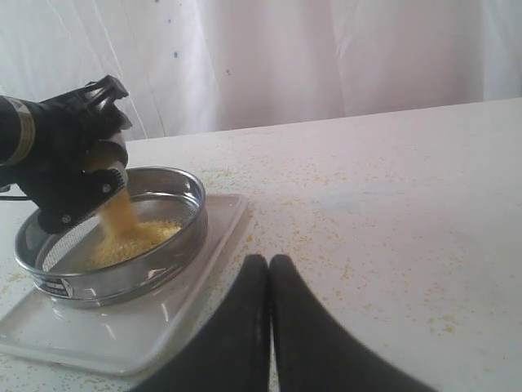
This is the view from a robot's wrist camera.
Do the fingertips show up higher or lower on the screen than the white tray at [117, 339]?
higher
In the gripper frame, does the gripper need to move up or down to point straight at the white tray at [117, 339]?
down
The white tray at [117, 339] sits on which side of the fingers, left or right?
left
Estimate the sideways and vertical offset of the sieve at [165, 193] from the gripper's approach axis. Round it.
left by 12 centimeters, down by 13 centimeters
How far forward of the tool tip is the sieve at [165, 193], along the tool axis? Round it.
approximately 40 centimeters
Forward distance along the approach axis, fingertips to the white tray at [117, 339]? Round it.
approximately 18 centimeters
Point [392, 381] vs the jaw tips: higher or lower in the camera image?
lower
